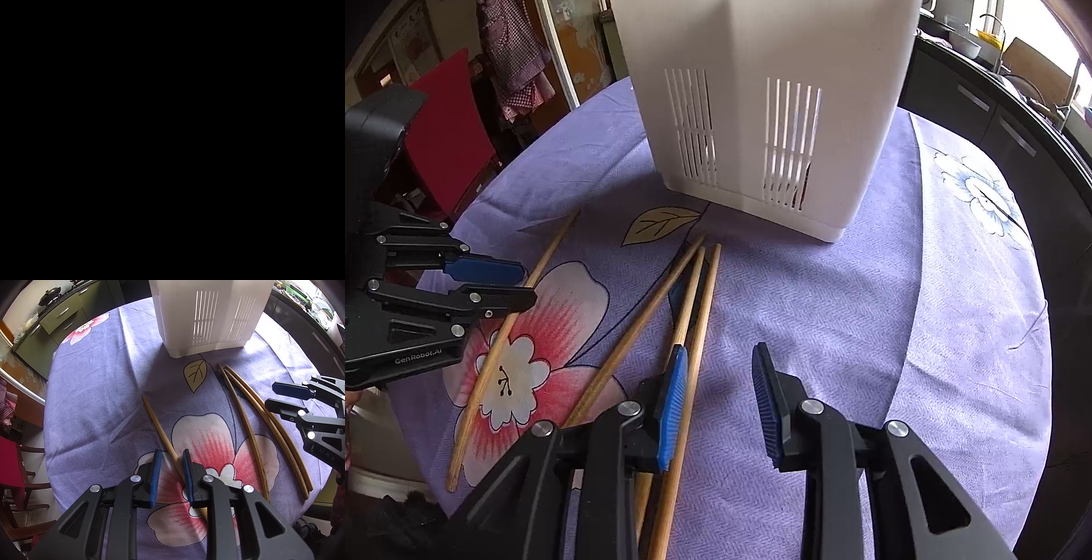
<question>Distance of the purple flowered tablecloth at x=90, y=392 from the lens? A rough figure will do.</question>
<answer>about 16 centimetres</answer>
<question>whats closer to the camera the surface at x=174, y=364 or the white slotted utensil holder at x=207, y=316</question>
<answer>the white slotted utensil holder at x=207, y=316</answer>
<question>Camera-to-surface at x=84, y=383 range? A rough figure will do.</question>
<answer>about 17 centimetres</answer>
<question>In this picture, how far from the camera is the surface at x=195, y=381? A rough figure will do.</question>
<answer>about 15 centimetres</answer>
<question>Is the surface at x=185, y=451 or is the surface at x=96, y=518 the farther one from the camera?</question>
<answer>the surface at x=185, y=451</answer>
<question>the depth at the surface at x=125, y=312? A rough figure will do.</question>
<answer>about 22 centimetres</answer>
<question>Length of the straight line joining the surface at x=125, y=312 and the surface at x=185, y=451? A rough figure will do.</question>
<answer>about 33 centimetres</answer>
